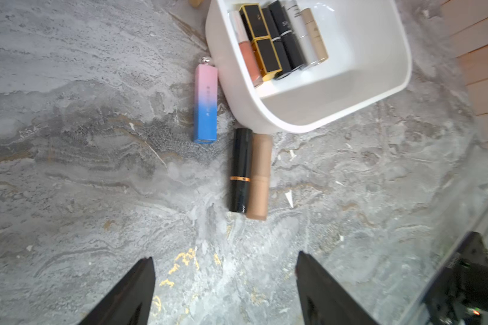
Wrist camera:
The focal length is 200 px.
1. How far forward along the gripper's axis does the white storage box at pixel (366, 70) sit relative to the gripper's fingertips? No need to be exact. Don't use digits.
two hundred thirty-three millimetres
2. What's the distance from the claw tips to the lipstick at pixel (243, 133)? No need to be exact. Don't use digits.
one hundred twenty-five millimetres
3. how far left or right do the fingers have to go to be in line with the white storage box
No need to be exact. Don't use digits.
one hundred ninety-six millimetres right
